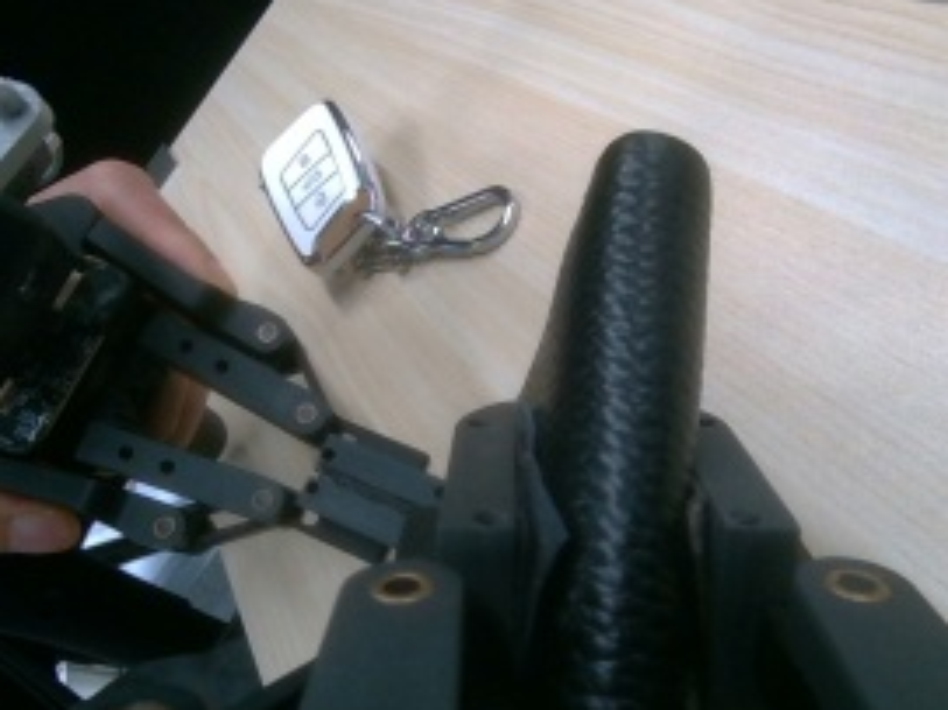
> Could you tell me whether the fob @ x=320, y=183 would fit into a gap 4.9 cm wide?
yes
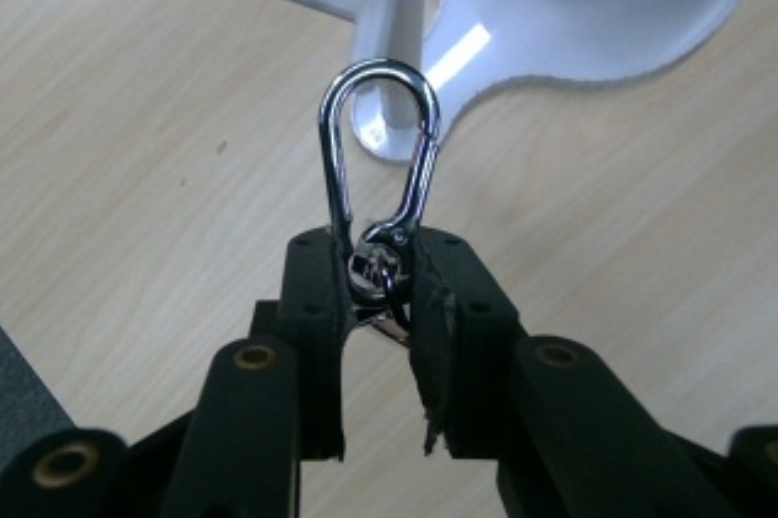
> Could you tell me whether the metal clip @ x=379, y=261 would fit into a gap 5.3 cm wide?
yes
